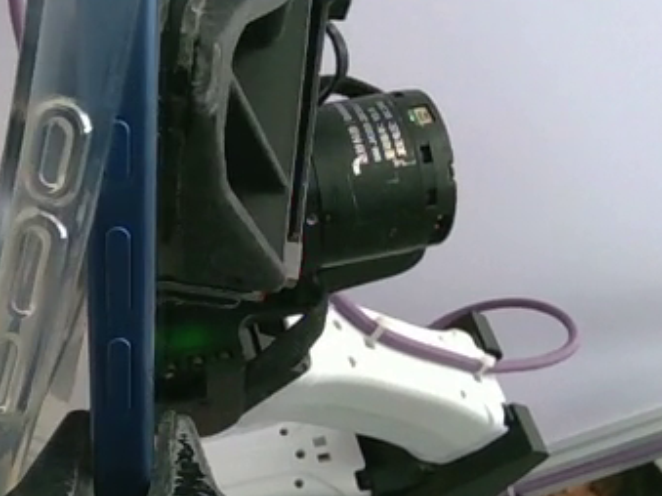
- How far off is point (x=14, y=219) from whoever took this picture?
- 8.8 cm
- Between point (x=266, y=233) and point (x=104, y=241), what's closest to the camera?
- Point (x=104, y=241)
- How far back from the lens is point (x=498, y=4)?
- 72.0 cm
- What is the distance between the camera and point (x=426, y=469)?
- 50.1 cm
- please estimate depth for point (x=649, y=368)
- 81.9 cm
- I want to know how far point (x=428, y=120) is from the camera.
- 28.9 cm
